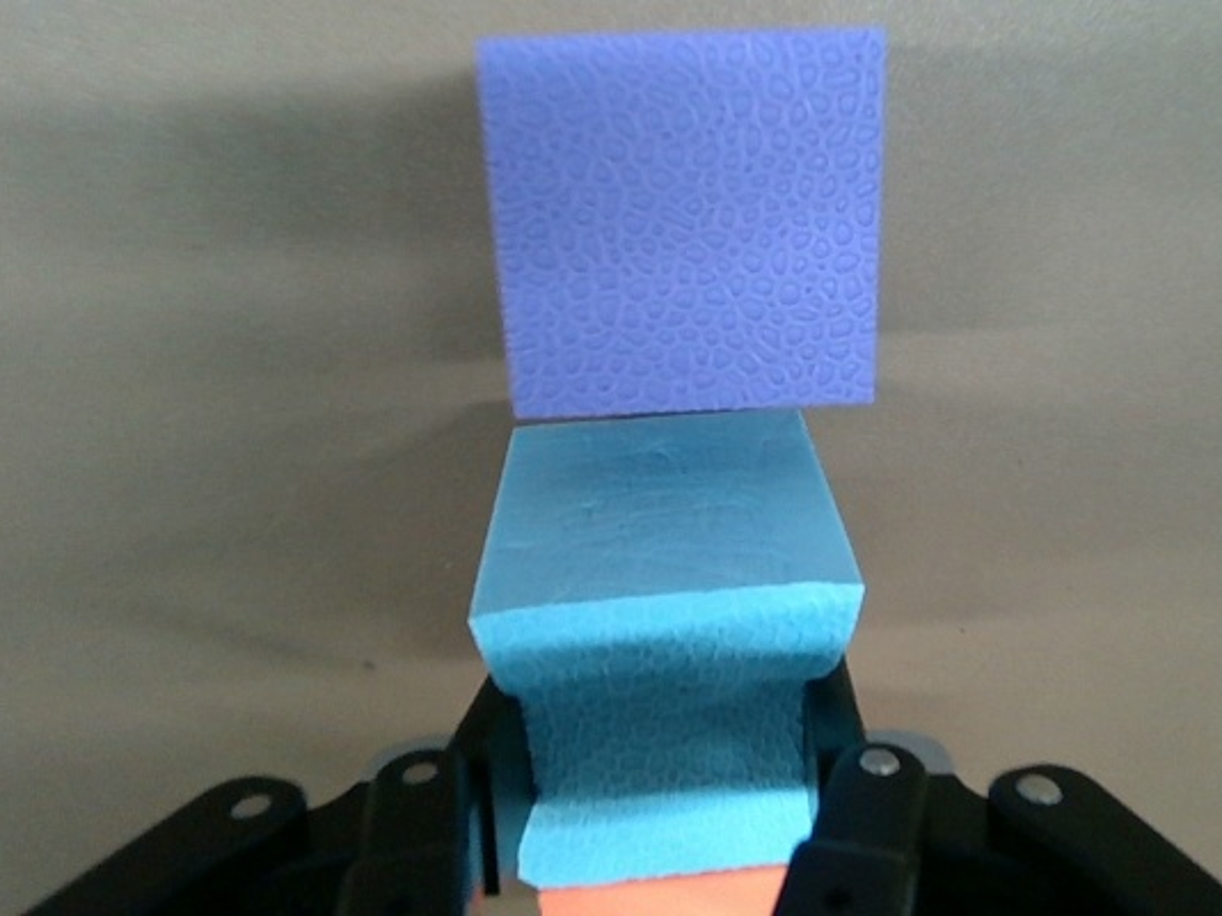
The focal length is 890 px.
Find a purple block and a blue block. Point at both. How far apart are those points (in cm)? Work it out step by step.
Purple block: pixel (687, 177), depth ~ 13.8 cm
Blue block: pixel (667, 585), depth ~ 12.9 cm
Gap in the image plane ~ 6.1 cm
Depth gap = 13.8 - 12.9 = 0.9 cm
Distance = sqrt(gap in the image plane**2 + depth gap**2) = sqrt(6.1**2 + 0.9**2) = 6.2 cm
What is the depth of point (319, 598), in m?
0.233
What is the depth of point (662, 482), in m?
0.152
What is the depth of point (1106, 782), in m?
0.269
